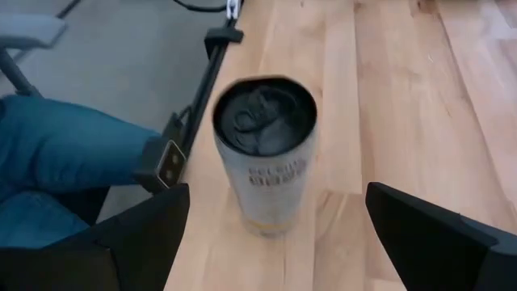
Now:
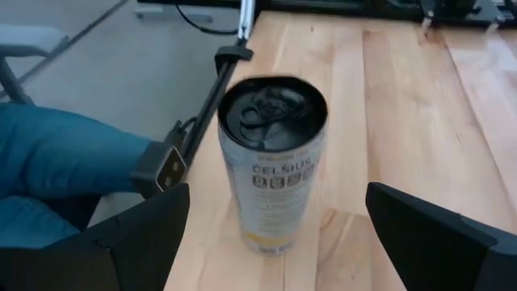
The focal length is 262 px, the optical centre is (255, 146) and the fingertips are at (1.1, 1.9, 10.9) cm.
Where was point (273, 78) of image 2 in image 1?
[263, 80]
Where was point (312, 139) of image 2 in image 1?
[303, 141]
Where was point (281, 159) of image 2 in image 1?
[275, 162]
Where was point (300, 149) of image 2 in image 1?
[291, 151]
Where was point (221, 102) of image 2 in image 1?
[215, 106]
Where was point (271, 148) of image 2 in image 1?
[265, 152]
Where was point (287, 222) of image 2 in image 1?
[286, 211]
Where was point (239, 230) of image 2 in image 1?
[240, 217]
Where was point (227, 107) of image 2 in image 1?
[221, 109]
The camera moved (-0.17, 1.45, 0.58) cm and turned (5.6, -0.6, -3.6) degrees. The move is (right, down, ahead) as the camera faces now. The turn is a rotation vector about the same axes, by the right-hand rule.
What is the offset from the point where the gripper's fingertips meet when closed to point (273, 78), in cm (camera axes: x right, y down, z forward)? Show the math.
Match in image 1: (263, 80)
Lens distortion: small
With the camera's turn undone = (263, 80) rotated by (-5.6, 0.6, 3.6) degrees = (269, 107)
Disparity in y = 107 - 78 = 29 px
Pixels from centre = 107 - 146 = -39 px
Depth = (focal length * move down - pixels from centre * move ahead) / disparity = (262 * 1.45 - (-39) * 0.58) / 29 = (379.9 - (-22.62)) / 29 = 402.52 / 29 = 13.9 cm
Right of the camera = (x - centre x) * depth / focal length = (273 - 255) * 13.9 / 262 = 1.0 cm
Down from the camera = (y - centre y) * depth / focal length = (78 - 146) * 13.9 / 262 = -3.6 cm
Offset = (right, down, depth) - fingertips = (1.0, -3.6, 13.9) - (1.1, 1.9, 10.9) = (-0.1, -5.5, 3.0) cm
Would the fingertips close on that exact spot? no
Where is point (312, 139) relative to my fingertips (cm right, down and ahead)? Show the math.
Match in image 1: (303, 141)
Lens distortion: small
With the camera's turn undone = (303, 141) rotated by (-5.6, 0.6, 3.6) degrees = (305, 170)
Disparity in y = 170 - 139 = 31 px
Pixels from centre = 170 - 146 = 24 px
Depth = (focal length * move down - pixels from centre * move ahead) / disparity = (262 * 1.45 - 24 * 0.58) / 31 = (379.9 - 13.92) / 31 = 365.98 / 31 = 11.8 cm
Right of the camera = (x - centre x) * depth / focal length = (312 - 255) * 11.8 / 262 = 2.6 cm
Down from the camera = (y - centre y) * depth / focal length = (139 - 146) * 11.8 / 262 = -0.3 cm
Offset = (right, down, depth) - fingertips = (2.6, -0.3, 11.8) - (1.1, 1.9, 10.9) = (1.5, -2.2, 0.9) cm
Would the fingertips close on that exact spot? no
